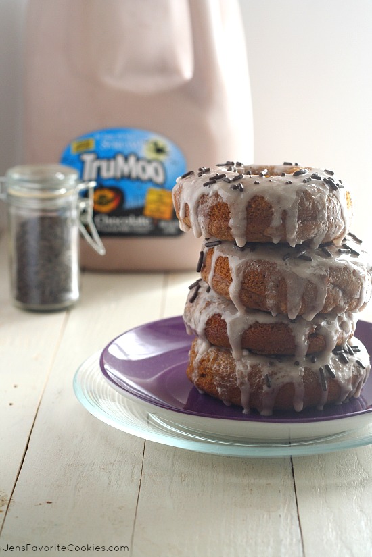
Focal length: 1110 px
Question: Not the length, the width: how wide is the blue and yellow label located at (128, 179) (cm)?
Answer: Maybe 8.5 centimeters.

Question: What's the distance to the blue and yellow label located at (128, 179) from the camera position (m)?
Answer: 0.729 meters, roughly.

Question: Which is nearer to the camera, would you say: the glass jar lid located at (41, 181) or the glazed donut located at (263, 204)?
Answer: The nearer one is the glazed donut.

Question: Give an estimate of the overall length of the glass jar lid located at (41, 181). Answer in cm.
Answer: I'd put the glass jar lid located at (41, 181) at 4.4 centimeters.

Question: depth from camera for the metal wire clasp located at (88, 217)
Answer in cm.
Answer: It's 70.5 centimeters away.

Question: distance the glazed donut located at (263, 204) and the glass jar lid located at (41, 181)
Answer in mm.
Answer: Just about 223 millimeters.

